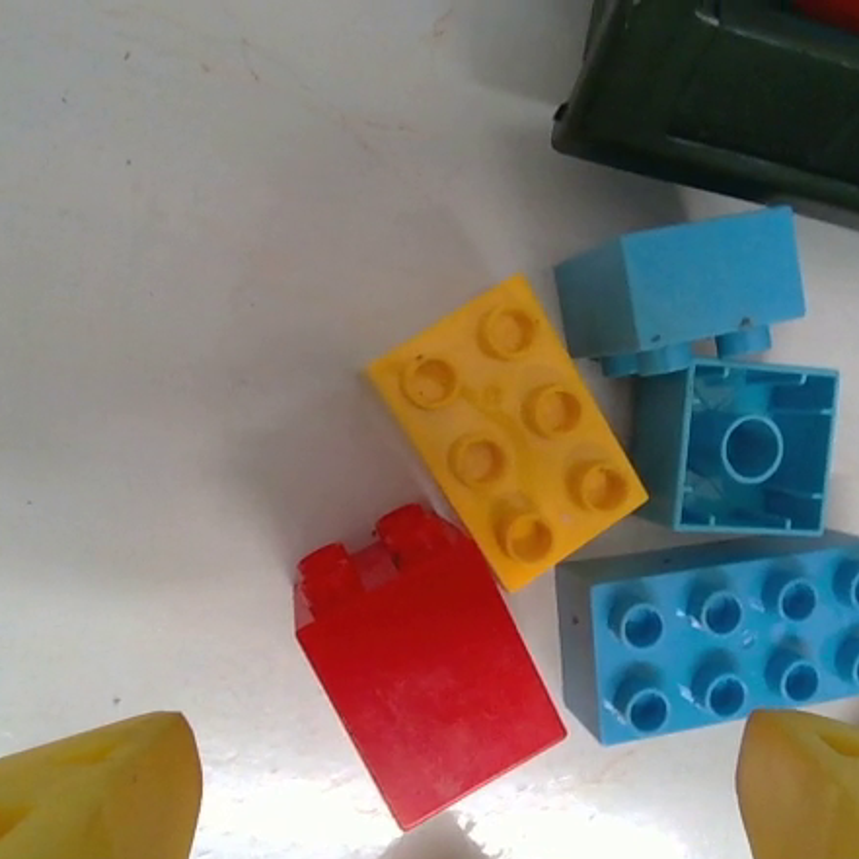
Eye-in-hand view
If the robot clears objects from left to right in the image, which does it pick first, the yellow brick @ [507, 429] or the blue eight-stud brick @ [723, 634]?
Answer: the yellow brick
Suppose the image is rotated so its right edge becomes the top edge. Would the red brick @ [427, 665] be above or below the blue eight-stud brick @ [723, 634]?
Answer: below
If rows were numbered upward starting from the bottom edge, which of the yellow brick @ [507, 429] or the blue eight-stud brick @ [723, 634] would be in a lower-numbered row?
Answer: the blue eight-stud brick
